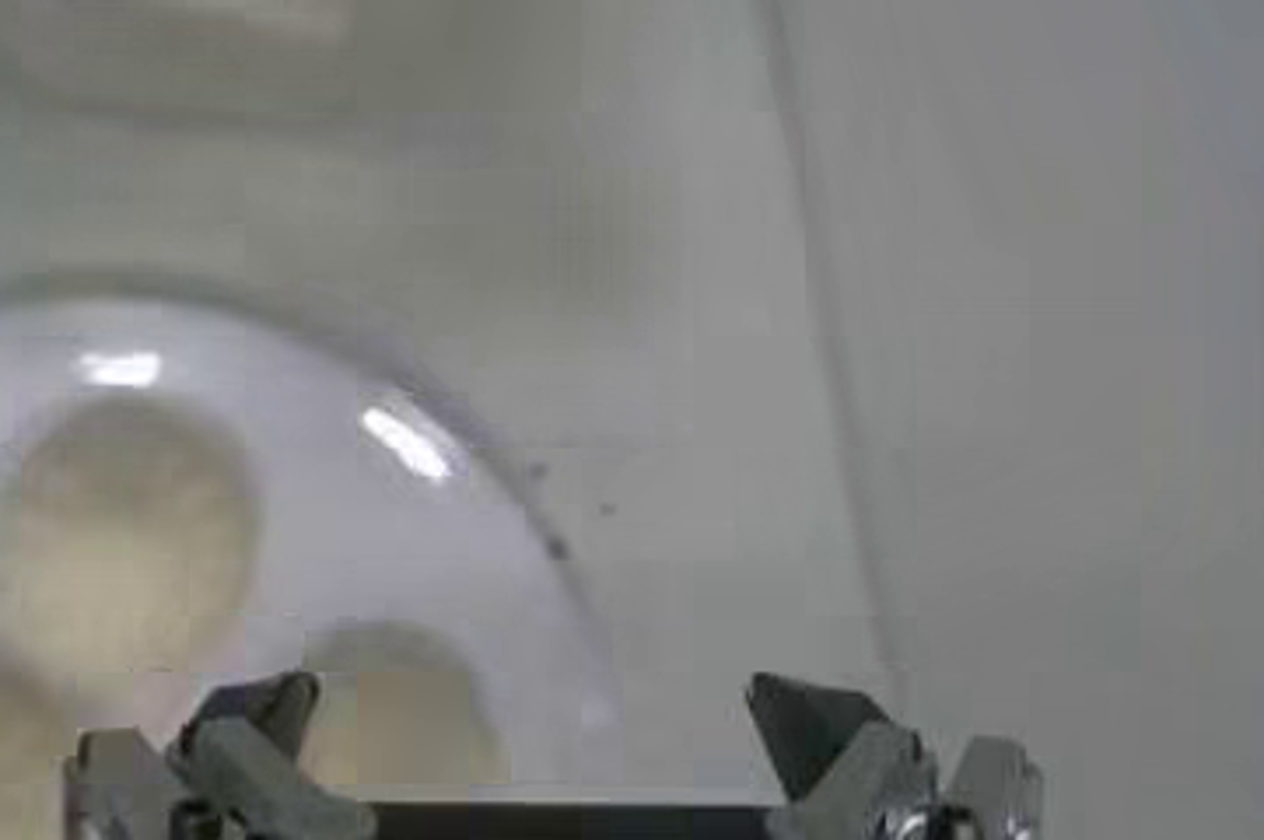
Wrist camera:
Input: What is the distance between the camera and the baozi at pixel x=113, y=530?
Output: 35.3cm
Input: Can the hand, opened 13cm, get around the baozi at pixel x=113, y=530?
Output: Yes
